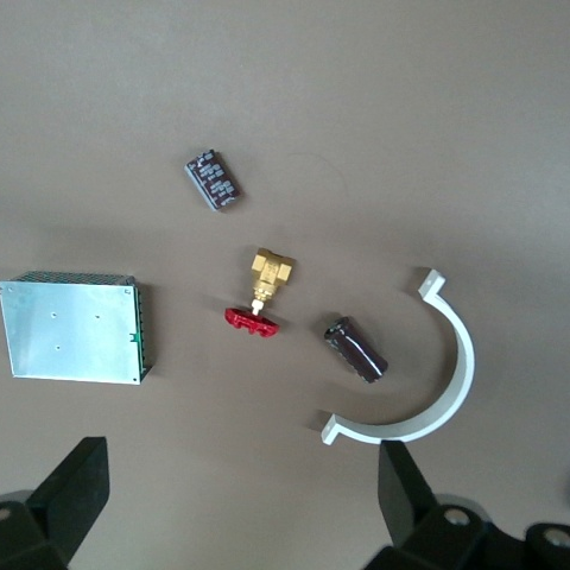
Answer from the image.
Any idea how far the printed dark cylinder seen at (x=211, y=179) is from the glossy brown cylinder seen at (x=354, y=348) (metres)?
0.197m
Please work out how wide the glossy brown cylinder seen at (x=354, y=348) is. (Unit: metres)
0.028m
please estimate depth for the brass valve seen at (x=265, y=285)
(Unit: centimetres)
41.4cm
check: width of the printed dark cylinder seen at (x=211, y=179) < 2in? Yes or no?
Yes
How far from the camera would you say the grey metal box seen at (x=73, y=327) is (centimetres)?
42.6cm
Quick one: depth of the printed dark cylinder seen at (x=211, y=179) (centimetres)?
38.9cm
